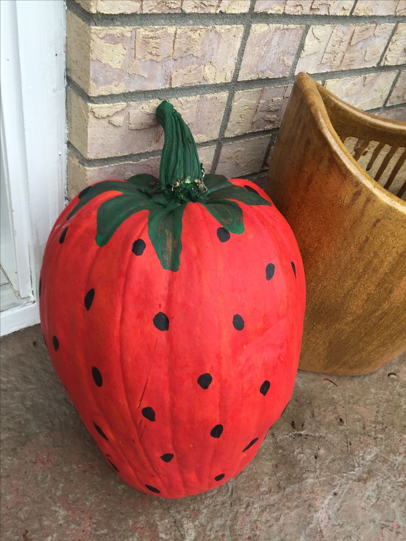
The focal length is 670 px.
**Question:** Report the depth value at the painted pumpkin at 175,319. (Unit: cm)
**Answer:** 63.8

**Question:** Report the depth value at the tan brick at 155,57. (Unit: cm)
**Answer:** 72.6

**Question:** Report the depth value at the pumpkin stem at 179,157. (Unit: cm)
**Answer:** 71.3

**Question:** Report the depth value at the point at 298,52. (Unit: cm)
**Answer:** 84.3

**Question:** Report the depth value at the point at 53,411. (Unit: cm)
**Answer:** 87.5

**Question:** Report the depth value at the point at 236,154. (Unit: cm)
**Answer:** 89.4

